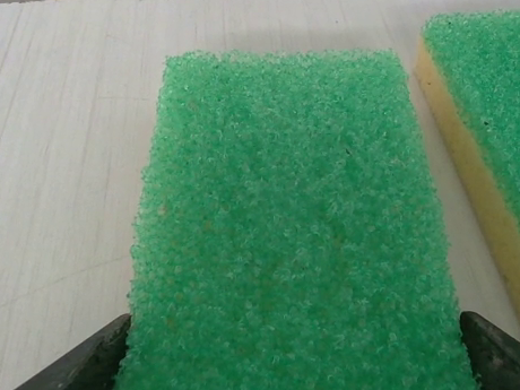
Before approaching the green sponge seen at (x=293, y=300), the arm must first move 1 millimeter to the left and 14 millimeters up.
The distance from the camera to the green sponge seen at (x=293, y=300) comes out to 85 millimeters.
